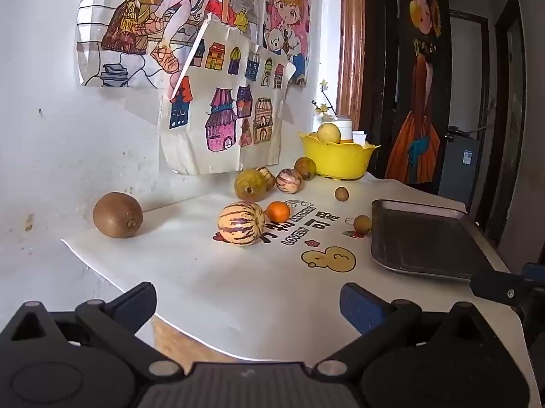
distance from the tray at 420,239 to the brown kiwi at 116,214 is roughly 408 millimetres
Width-wise, the striped melon at 241,220 comes in at 52 millimetres.
